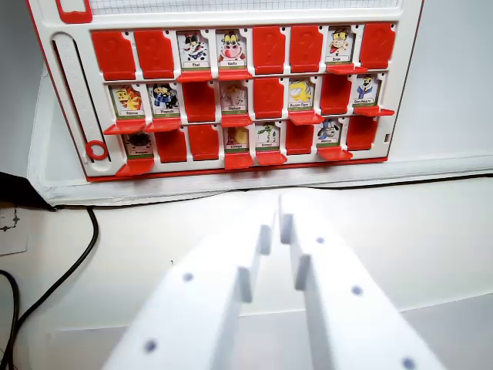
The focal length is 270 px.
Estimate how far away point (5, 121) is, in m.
0.244
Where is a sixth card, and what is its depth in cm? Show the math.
Pixel: (304, 48)
Edge pixels: (290, 48), (321, 48)
Span in the image = 321 - 290 = 31 px
True span ≈ 2.7 cm
Depth = focal length × true span / span in the image = 270 × 2.7 / 31 = 23.5 cm
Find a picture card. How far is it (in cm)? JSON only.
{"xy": [339, 45], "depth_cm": 23.8}
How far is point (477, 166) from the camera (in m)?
0.305
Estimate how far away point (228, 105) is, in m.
0.254
